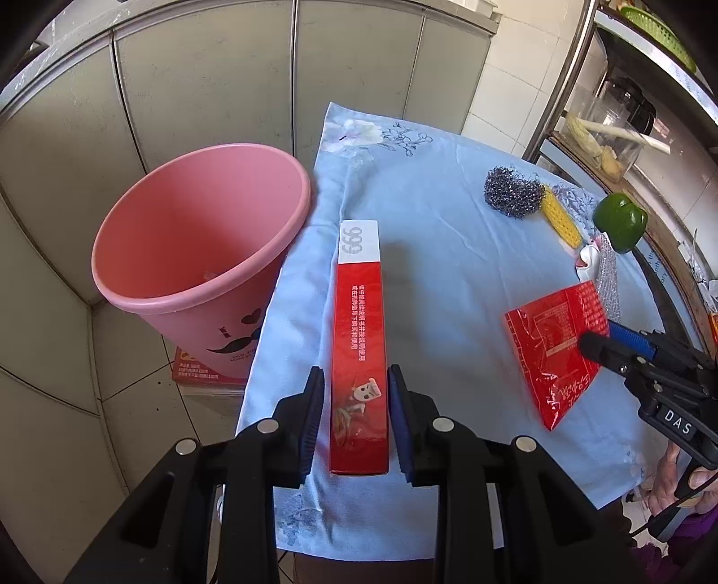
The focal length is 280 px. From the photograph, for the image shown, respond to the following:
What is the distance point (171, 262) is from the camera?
302mm

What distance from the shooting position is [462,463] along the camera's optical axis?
6.1 centimetres

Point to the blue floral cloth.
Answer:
(448, 251)

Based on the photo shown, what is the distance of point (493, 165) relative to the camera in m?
0.312

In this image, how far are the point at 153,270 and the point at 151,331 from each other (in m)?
0.491

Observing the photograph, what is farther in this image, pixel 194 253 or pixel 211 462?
pixel 194 253

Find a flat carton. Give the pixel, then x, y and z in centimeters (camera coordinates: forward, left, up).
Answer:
(197, 373), at (35.6, 23.8, -10.1)

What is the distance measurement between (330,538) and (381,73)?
0.926m

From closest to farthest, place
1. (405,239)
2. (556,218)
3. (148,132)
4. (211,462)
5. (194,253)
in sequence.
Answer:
1. (211,462)
2. (405,239)
3. (556,218)
4. (194,253)
5. (148,132)

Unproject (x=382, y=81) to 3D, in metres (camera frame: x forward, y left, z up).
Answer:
(0.615, -0.073, 0.658)

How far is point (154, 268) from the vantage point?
26.8cm

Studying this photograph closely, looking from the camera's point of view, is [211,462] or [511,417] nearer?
[211,462]

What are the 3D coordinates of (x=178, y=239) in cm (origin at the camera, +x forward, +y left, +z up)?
(30.3, 23.5, 8.7)

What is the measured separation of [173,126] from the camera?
0.417 metres

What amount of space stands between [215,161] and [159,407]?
59.0cm

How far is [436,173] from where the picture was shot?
0.924 feet

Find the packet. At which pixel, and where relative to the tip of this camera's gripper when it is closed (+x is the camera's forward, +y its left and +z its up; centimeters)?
[554,350], offset (1.4, -12.8, 0.5)

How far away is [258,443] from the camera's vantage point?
0.230ft

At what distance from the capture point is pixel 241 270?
168 millimetres

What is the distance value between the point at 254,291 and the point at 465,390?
0.533 ft

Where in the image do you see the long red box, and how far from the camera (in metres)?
(359,341), 0.121 metres
